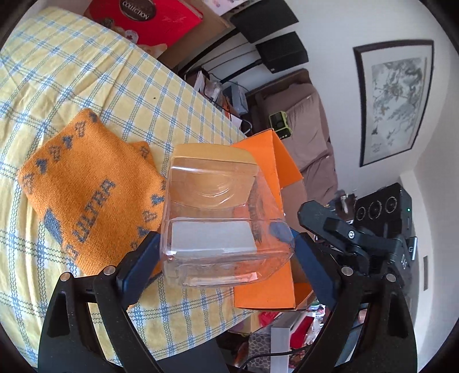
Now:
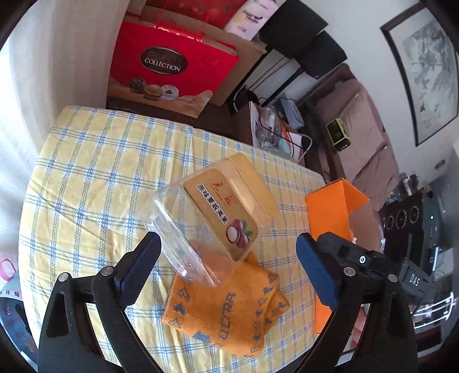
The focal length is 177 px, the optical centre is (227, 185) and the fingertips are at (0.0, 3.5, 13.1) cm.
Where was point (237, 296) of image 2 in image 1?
[116, 188]
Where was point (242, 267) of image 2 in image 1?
[134, 156]
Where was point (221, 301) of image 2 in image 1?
[93, 185]
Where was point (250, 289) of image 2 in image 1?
[135, 188]
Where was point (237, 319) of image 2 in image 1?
[107, 222]
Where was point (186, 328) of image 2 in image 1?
[38, 197]
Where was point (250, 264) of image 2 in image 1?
[145, 160]
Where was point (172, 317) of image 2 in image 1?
[29, 170]
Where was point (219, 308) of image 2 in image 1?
[88, 193]
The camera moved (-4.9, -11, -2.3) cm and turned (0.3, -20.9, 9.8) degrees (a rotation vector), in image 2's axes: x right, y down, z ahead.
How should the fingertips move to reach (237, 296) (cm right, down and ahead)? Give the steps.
In image 1: (116, 188)
Lens distortion: too large to triangulate
Estimated depth ≈ 17.0 cm
Right of the camera ≈ 1.0 cm
Down from the camera ≈ 12.4 cm
From the fingertips = (right, down, depth) - fingertips = (1.0, 12.4, 17.0) - (0.0, 3.5, 13.1) = (1.0, 8.9, 3.9) cm
Between the fingers? no
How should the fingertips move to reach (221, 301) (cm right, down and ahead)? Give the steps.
In image 1: (93, 185)
Lens distortion: too large to triangulate
Estimated depth ≈ 15.9 cm
Right of the camera ≈ -0.7 cm
Down from the camera ≈ 12.4 cm
From the fingertips = (right, down, depth) - fingertips = (-0.7, 12.4, 15.9) - (0.0, 3.5, 13.1) = (-0.7, 8.9, 2.8) cm
Between the fingers? no
